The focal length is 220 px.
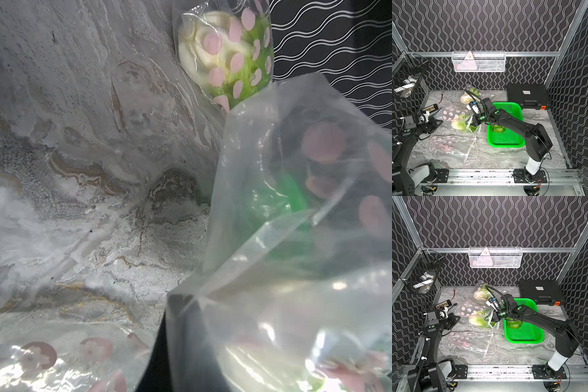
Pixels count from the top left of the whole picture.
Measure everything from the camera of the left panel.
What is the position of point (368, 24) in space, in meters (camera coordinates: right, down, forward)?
(0.340, -0.318, 0.434)

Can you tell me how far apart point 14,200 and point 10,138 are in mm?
46

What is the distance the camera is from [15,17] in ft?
0.53

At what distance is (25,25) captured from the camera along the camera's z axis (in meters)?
0.17

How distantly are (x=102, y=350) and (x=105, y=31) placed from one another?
31.7 centimetres

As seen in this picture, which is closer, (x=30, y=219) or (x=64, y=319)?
(x=30, y=219)

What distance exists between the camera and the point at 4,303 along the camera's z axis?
0.16 meters

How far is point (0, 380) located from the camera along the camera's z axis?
6.41 inches

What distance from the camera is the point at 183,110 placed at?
333 mm

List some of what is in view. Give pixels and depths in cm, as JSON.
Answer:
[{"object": "cabbage", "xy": [218, 54], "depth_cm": 29.1}]

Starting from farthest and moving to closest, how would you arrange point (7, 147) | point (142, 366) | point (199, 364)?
point (142, 366) > point (7, 147) > point (199, 364)

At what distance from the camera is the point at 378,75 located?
53.5 centimetres

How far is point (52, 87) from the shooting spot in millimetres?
185

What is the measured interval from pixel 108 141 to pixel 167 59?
0.16m

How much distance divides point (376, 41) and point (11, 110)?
64.8 cm

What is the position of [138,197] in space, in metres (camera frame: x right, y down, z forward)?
(-0.071, 0.000, 0.265)

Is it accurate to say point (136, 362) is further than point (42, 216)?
Yes

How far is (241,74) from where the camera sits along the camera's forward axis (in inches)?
12.80
